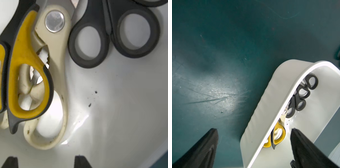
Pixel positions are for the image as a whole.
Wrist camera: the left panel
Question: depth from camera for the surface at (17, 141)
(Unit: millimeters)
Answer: 150 millimeters

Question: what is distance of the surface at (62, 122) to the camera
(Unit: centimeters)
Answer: 15.3 centimeters

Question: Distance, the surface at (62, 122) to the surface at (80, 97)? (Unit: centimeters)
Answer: 2.8 centimeters

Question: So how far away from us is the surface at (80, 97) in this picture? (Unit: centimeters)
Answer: 15.2 centimeters

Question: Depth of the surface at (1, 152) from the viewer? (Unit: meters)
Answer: 0.138 meters

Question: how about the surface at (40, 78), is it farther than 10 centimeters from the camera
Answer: yes

